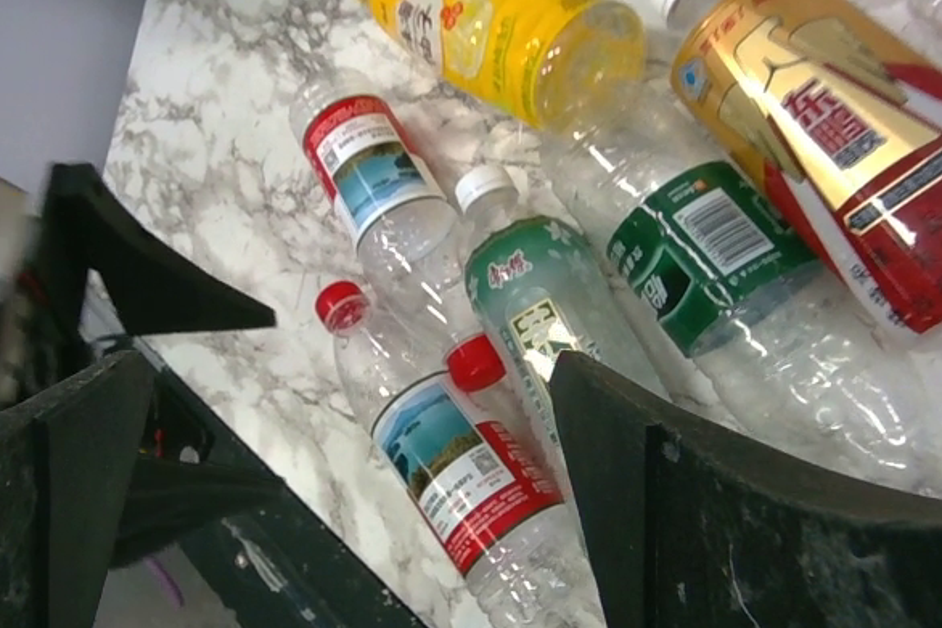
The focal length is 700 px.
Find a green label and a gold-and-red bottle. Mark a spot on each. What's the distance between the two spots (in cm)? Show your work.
Green label: pixel (706, 244), depth: about 26.4 cm
Gold-and-red bottle: pixel (901, 175), depth: about 21.8 cm
Offset in the image plane: about 4.5 cm
Depth offset = 26.4 - 21.8 = 4.6 cm
Total distance = sqrt(offset in the image plane^2 + depth offset^2) = sqrt(4.5^2 + 4.6^2) = 6.4 cm
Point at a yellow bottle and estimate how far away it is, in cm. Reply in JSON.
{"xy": [526, 40], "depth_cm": 31.7}
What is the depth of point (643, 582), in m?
0.102
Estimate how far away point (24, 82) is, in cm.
75.2
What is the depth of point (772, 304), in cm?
25.5
